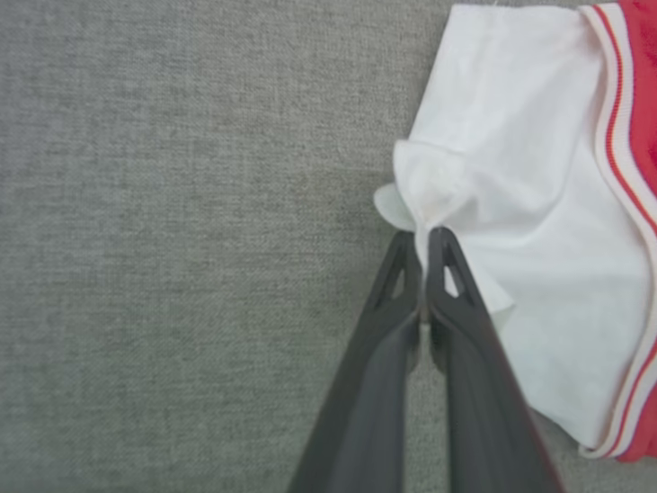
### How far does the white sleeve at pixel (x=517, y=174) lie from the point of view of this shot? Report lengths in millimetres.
132 millimetres.

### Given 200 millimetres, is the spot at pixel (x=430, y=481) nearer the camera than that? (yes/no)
Yes.

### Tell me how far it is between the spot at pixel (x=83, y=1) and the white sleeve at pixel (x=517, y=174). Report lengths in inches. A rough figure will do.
5 inches.

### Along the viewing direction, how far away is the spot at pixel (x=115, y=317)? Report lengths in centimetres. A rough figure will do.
12 centimetres.

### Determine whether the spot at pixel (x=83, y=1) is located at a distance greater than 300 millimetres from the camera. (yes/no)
No.

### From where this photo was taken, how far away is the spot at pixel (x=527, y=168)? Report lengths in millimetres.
133 millimetres.

